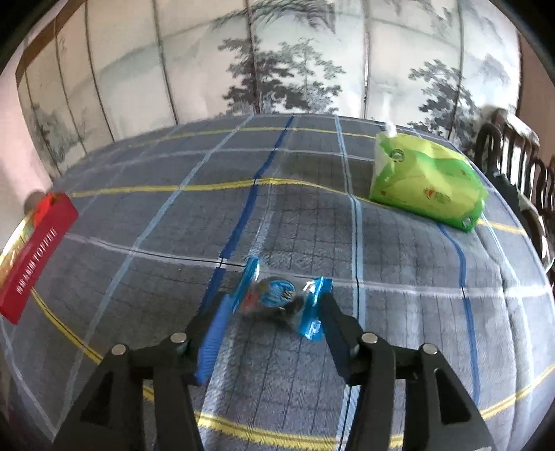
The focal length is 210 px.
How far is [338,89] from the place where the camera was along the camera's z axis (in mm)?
751

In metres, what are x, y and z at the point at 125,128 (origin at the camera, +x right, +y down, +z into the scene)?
(-0.916, -0.690, 0.943)

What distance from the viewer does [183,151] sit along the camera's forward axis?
34.4cm

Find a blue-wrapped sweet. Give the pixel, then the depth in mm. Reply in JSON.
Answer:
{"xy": [277, 298], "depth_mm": 116}

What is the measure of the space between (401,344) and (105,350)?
215mm

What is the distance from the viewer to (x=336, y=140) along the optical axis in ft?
1.063

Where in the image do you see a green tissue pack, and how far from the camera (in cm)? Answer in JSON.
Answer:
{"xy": [426, 187], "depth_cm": 15.9}

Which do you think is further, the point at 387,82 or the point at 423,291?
the point at 387,82

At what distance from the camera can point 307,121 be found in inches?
15.92

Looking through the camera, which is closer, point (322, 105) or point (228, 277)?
point (228, 277)

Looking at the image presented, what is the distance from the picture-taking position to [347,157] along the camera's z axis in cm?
27.8

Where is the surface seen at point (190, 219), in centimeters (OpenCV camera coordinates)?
(-8.5, -2.1, 20.6)

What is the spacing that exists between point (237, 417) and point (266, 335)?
5.6 cm

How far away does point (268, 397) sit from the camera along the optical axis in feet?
0.314

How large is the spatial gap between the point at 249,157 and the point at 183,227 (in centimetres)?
15.2

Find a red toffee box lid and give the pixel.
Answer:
[37, 256]

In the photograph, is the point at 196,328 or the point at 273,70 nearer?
the point at 196,328

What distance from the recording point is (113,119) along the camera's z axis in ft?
2.889

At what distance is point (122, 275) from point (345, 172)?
10.83 inches

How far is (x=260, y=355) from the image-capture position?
0.113 m

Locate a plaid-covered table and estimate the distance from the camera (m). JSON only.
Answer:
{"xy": [398, 250], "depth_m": 0.151}
